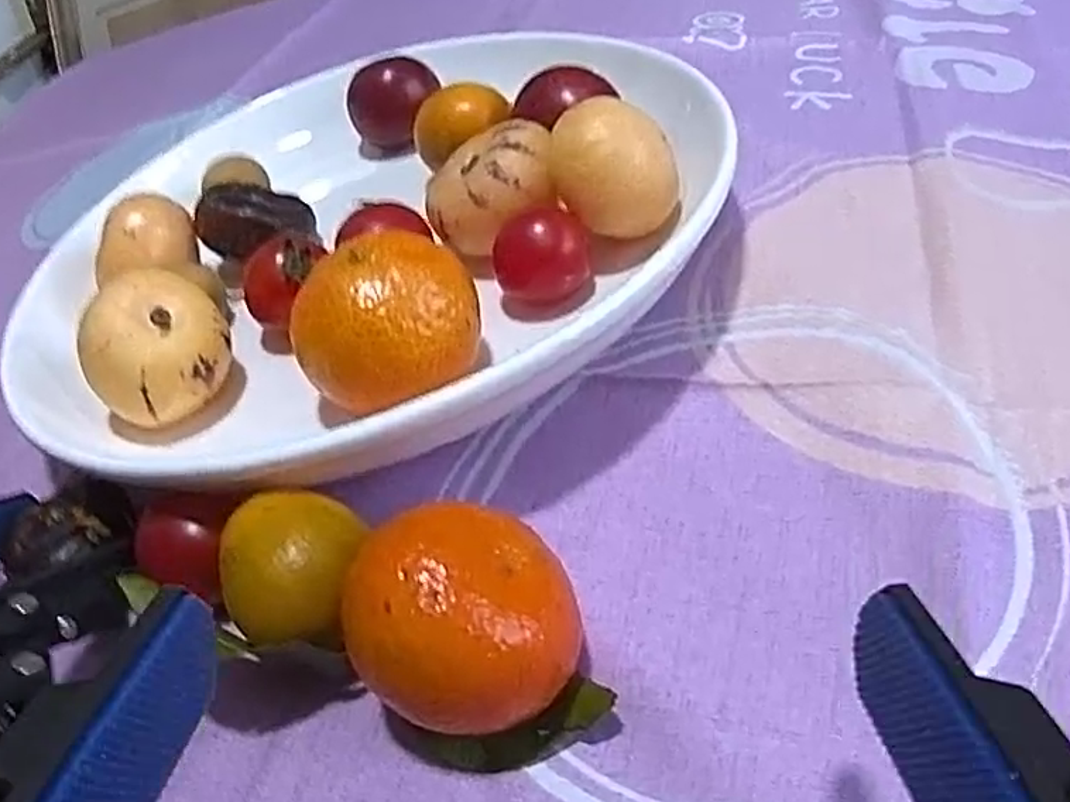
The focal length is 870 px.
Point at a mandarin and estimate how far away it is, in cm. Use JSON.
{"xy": [463, 630], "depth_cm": 14.8}
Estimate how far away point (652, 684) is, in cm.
17.0
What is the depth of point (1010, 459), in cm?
18.8
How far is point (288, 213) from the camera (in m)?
0.288
